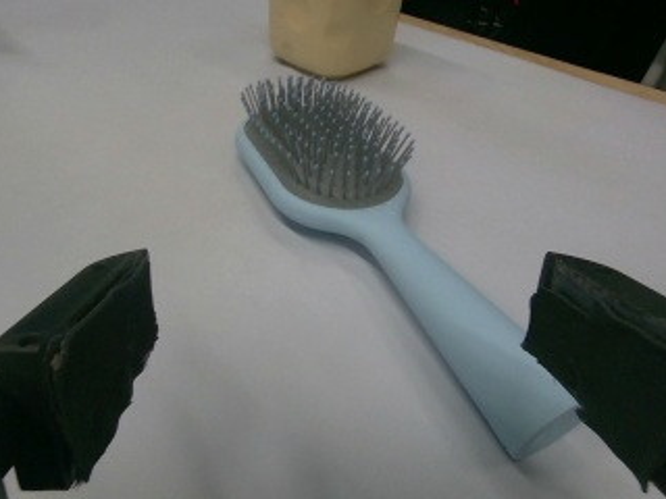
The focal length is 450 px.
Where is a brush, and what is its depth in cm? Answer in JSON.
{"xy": [323, 150], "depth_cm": 21.7}
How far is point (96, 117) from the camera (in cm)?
29.4
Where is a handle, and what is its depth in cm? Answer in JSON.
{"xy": [523, 402], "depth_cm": 13.1}
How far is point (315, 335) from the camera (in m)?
0.173
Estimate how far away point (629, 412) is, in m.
0.068
